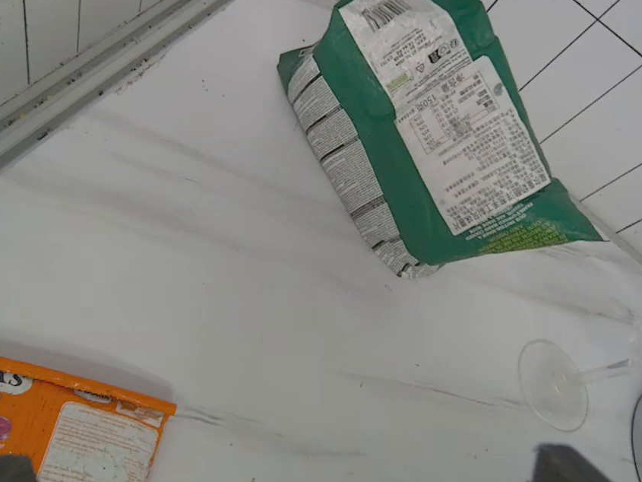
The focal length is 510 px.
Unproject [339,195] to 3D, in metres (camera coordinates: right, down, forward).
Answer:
(0.014, -0.037, 0.427)

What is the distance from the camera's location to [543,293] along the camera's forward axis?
502 millimetres

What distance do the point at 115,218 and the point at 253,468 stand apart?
0.585 ft

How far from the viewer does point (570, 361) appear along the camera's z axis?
48.5 cm

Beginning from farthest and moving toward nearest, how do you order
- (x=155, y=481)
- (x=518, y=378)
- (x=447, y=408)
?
(x=518, y=378)
(x=447, y=408)
(x=155, y=481)

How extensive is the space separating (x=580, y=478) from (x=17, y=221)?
33.4 cm

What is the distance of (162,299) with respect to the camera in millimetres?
344

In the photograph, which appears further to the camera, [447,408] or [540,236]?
[447,408]

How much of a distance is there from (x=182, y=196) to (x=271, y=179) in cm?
7.7

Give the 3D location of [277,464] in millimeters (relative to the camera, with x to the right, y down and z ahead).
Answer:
(-30, 131, 342)

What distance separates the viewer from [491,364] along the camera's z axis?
1.462 feet

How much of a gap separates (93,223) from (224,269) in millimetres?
97

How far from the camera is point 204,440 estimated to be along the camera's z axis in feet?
1.072

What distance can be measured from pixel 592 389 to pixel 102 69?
0.487 m

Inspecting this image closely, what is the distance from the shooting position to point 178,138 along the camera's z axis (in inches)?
15.48

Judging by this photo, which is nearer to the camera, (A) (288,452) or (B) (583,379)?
(A) (288,452)

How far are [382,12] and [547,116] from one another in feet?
0.917

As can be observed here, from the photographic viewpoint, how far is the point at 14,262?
12.17 inches

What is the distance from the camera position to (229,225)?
1.266 ft

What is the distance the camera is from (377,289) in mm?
424

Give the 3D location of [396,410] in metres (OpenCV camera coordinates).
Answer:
(0.052, 0.112, 0.393)

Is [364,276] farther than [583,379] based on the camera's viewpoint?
No

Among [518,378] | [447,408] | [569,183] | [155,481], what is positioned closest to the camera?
[155,481]
